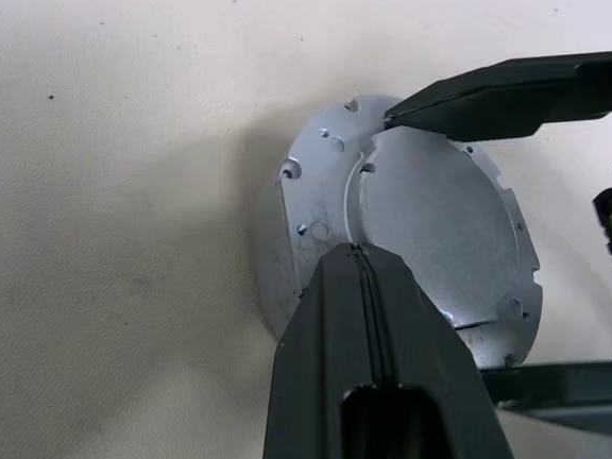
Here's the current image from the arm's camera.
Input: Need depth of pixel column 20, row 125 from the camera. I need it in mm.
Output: About 115 mm.
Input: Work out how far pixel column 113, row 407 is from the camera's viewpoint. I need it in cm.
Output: About 10 cm.
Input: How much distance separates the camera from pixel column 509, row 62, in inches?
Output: About 5 in.
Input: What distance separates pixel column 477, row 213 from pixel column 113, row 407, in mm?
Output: About 113 mm.
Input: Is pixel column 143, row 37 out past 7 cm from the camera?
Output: Yep.
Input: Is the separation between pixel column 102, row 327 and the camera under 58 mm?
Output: Nope.
